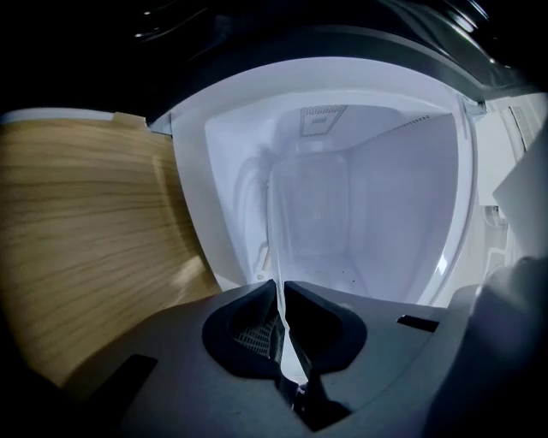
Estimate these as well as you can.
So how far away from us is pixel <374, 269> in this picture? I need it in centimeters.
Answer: 21.1 cm.
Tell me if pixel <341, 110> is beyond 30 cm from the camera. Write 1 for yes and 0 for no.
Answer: 0
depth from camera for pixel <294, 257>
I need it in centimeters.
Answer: 36.9 cm.
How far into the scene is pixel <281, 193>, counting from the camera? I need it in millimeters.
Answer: 325 mm.
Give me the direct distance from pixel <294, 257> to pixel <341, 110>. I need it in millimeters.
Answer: 353 mm.
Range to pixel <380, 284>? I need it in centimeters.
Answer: 18.3 cm.
